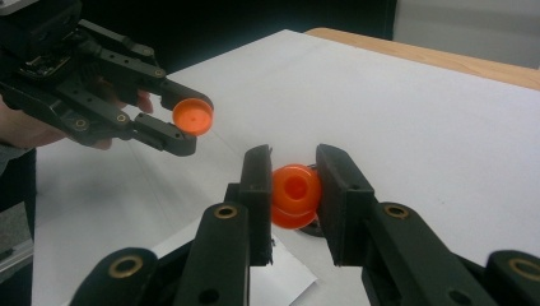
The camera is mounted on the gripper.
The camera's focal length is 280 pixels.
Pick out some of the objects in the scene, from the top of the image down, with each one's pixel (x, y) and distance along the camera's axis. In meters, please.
1. white paper sheet: [459, 149], 0.252 m
2. white paper sheet: [279, 283], 0.184 m

